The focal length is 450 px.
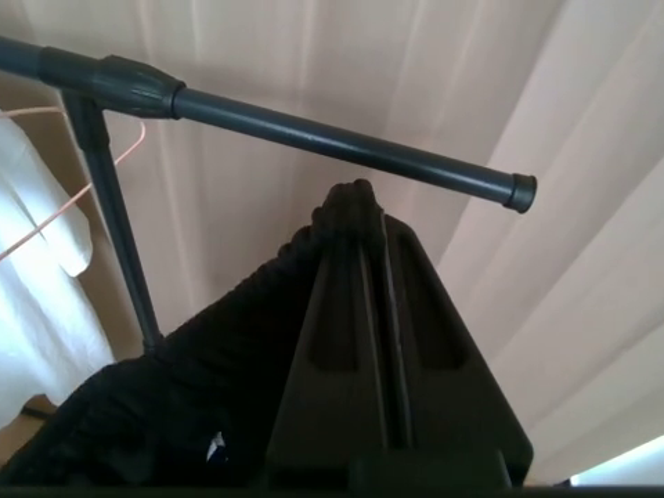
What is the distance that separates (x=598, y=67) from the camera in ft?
1.503

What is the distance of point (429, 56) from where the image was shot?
493 millimetres

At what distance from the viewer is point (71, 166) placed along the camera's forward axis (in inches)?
27.72

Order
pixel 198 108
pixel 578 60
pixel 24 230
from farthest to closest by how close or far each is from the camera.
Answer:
pixel 24 230
pixel 578 60
pixel 198 108

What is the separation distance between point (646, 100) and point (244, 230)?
609mm

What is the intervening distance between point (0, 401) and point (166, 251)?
1.394ft

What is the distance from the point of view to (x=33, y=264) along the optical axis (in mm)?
713

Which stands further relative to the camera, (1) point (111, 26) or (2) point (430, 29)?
(1) point (111, 26)

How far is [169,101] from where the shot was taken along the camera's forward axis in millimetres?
270

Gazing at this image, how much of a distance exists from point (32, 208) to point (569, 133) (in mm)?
723

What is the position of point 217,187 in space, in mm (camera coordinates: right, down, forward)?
(-187, -102, 737)

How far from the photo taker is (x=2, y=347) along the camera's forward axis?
0.787 metres

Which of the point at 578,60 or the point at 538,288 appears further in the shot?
the point at 538,288

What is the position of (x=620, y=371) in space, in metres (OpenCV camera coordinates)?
(0.549, 0.233, 0.851)

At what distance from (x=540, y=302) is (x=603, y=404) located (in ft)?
1.253

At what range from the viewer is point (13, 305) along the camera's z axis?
73.0 cm

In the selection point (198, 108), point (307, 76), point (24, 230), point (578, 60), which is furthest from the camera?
point (24, 230)

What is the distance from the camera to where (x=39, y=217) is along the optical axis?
0.660m

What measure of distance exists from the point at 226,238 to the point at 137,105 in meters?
0.573

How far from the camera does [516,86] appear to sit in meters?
0.494

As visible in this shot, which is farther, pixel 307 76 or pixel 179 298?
pixel 179 298

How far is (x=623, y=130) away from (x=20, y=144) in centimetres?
74.4

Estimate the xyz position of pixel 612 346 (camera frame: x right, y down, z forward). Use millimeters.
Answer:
(501, 174, 801)
